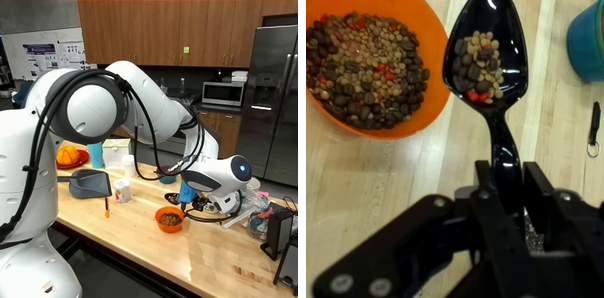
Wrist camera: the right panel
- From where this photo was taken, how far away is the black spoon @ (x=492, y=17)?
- 168 millimeters
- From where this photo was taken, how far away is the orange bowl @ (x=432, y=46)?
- 253 millimeters
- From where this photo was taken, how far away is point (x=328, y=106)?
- 217 millimeters
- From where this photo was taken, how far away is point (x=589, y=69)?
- 409 millimeters
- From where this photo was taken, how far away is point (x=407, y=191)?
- 270 millimeters
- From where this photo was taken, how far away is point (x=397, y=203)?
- 265 millimeters
